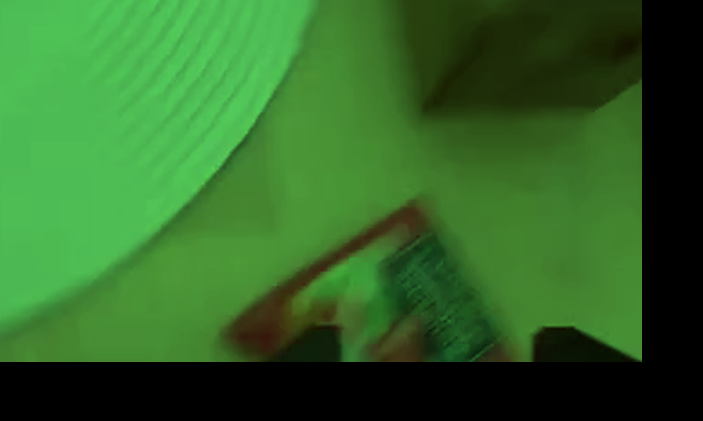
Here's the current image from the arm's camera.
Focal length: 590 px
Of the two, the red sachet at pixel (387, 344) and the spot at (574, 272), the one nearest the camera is the red sachet at pixel (387, 344).
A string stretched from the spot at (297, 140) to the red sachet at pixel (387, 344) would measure 7.1 cm.
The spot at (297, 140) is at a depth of 19.3 cm.
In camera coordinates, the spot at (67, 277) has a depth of 16.2 cm.
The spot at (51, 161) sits 17.2 cm from the camera.
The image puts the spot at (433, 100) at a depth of 20.1 cm.
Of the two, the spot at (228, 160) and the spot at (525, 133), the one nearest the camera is the spot at (228, 160).
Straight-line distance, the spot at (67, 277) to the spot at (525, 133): 16.0 cm.
